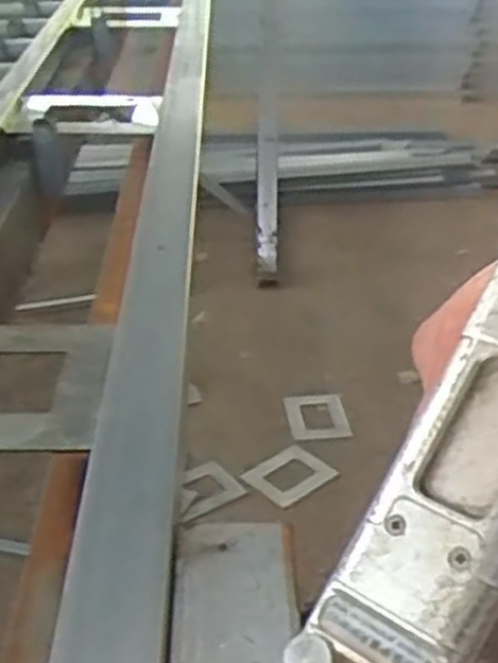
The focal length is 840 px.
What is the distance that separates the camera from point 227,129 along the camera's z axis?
2.511 metres

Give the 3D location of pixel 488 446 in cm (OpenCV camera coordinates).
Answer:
(5.0, 2.4, 17.7)

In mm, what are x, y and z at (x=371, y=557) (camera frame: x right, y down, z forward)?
(26, 48, 176)

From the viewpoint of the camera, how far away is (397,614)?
169mm

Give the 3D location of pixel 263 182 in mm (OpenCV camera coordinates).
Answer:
(33, -345, 2016)

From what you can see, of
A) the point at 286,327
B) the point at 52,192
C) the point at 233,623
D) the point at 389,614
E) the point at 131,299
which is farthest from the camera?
the point at 286,327

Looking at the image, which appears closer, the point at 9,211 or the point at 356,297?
the point at 9,211

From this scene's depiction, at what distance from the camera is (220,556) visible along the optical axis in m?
0.342

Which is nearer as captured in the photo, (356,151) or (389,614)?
(389,614)

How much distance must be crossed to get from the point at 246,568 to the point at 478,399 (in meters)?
0.182

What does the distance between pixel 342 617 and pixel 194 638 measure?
0.477ft

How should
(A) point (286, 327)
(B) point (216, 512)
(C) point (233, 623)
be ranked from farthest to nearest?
(A) point (286, 327)
(B) point (216, 512)
(C) point (233, 623)

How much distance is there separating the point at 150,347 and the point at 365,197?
1.937 metres

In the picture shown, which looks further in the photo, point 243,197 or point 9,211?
point 243,197

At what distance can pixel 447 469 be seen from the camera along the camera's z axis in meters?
0.179

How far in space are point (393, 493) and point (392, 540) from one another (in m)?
0.010

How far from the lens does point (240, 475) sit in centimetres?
151.2

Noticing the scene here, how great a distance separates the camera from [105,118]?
855 mm

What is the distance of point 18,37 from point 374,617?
1.147 metres

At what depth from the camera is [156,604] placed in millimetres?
305

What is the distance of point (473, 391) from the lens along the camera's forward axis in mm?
183

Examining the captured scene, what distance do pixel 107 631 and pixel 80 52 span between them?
1.040 meters

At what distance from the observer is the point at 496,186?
94.06 inches
